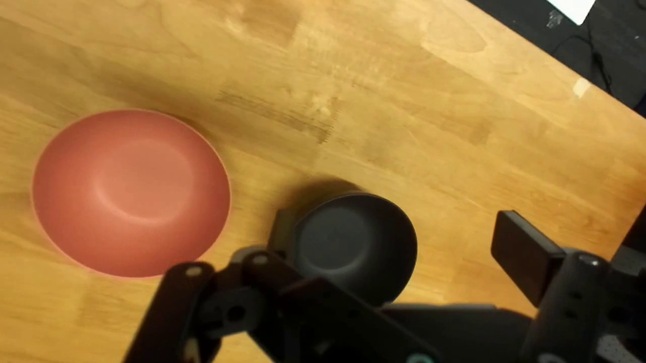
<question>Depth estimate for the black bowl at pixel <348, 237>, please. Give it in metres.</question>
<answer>0.487m</answer>
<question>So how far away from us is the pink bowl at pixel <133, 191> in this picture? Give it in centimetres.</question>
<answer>40.3cm</answer>
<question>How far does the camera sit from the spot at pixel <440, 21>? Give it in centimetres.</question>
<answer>43.9cm</answer>
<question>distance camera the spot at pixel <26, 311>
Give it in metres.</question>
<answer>0.415m</answer>
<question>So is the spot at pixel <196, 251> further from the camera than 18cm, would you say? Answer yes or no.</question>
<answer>Yes</answer>
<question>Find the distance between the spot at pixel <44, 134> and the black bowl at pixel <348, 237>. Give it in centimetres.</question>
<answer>35.2cm</answer>
